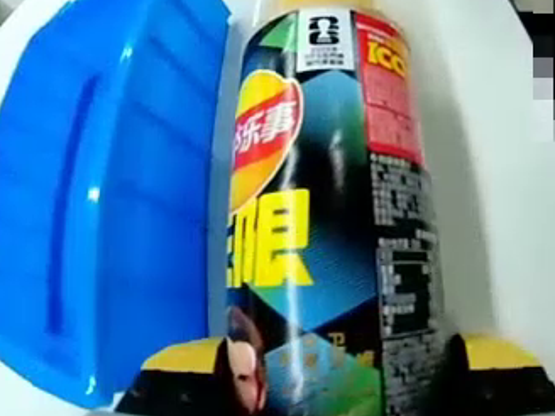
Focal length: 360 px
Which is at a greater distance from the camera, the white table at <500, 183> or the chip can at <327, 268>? white table
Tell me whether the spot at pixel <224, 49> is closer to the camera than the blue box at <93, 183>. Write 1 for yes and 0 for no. 0
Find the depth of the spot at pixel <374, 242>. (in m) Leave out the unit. 0.081
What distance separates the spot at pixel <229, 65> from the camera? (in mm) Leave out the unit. 202
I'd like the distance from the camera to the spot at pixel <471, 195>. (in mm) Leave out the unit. 127
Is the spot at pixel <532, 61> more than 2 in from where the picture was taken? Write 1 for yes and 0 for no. 1
